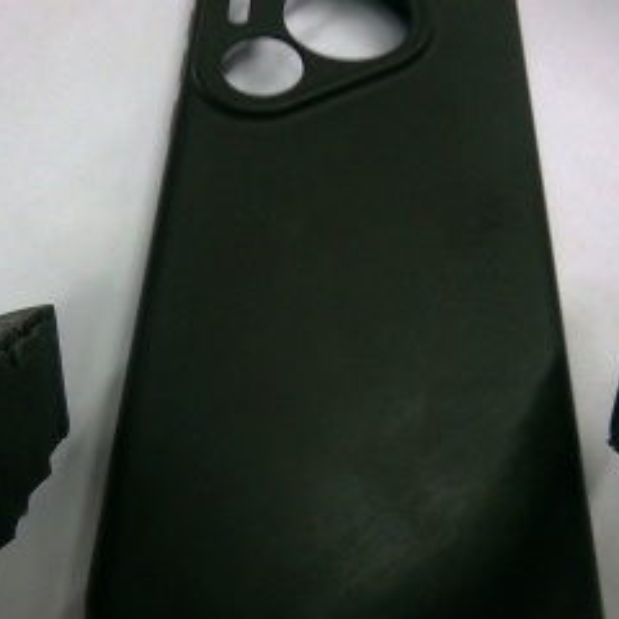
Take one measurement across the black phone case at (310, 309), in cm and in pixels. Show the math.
Physical size ≈ 7.5 cm
Edge pixels: (140, 309), (558, 309)
Apparent size = 558 − 140 = 418 px
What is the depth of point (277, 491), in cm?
8.7
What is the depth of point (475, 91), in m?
0.119
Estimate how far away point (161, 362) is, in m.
0.094
